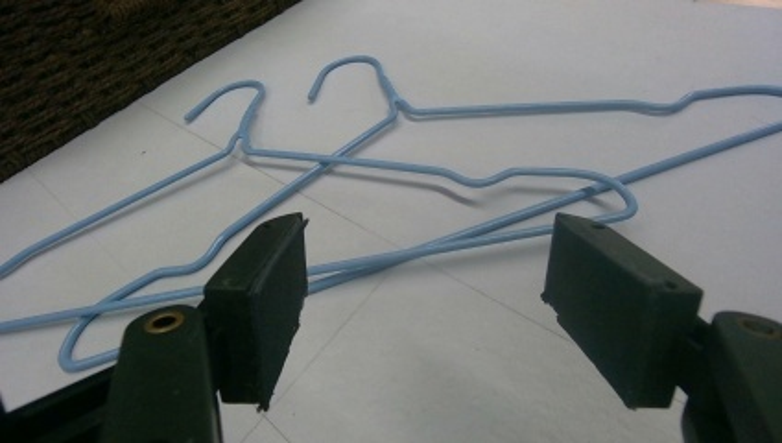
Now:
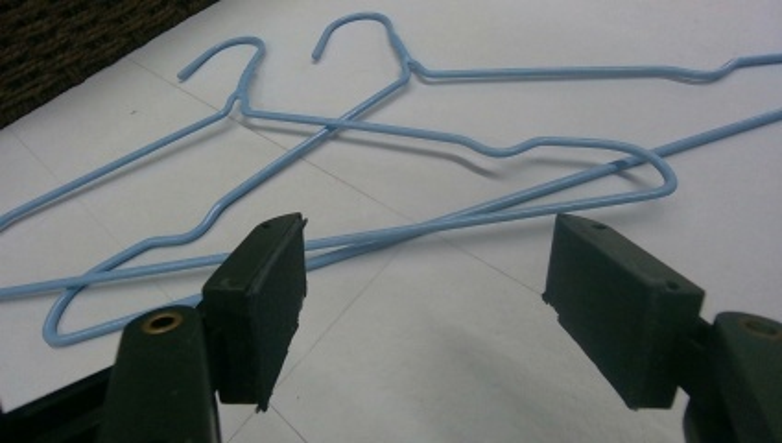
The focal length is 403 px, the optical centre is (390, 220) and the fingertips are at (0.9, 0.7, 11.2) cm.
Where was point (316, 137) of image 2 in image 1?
[311, 172]
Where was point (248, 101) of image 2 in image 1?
[249, 140]
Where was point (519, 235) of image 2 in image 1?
[497, 258]
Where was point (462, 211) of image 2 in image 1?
[445, 237]
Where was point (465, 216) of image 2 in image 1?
[448, 242]
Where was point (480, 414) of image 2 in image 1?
[461, 424]
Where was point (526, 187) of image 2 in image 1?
[504, 213]
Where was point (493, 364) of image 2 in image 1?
[473, 378]
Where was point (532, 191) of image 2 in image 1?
[509, 216]
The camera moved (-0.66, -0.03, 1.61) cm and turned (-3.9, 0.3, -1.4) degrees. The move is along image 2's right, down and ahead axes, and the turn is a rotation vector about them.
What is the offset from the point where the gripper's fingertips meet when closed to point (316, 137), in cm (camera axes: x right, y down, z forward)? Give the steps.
In image 1: (311, 172)
Lens distortion: small
Corrected for the turn = (311, 172) rotated by (3.9, -0.3, 1.4) degrees = (309, 142)
Parallax in x = 309 - 316 = -7 px, too small to triangulate
Depth by eye ≈ 21.9 cm
Right of the camera = (x - centre x) * depth / focal length = (316 - 390) * 21.9 / 403 = -4.0 cm
Down from the camera = (y - centre y) * depth / focal length = (137 - 220) * 21.9 / 403 = -4.5 cm
Offset = (right, down, depth) - fingertips = (-4.0, -4.5, 21.9) - (0.9, 0.7, 11.2) = (-4.9, -5.2, 10.7) cm
Between the fingers? no
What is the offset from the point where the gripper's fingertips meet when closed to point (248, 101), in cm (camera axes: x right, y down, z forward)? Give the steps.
In image 1: (249, 140)
Lens distortion: small
Corrected for the turn = (249, 140) rotated by (3.9, -0.3, 1.4) degrees = (247, 107)
Parallax in y = 107 - 101 = 6 px, too small to triangulate
Depth by eye ≈ 24.9 cm
Right of the camera = (x - centre x) * depth / focal length = (248 - 390) * 24.9 / 403 = -8.8 cm
Down from the camera = (y - centre y) * depth / focal length = (101 - 220) * 24.9 / 403 = -7.4 cm
Offset = (right, down, depth) - fingertips = (-8.8, -7.4, 24.9) - (0.9, 0.7, 11.2) = (-9.7, -8.1, 13.7) cm
Between the fingers? no
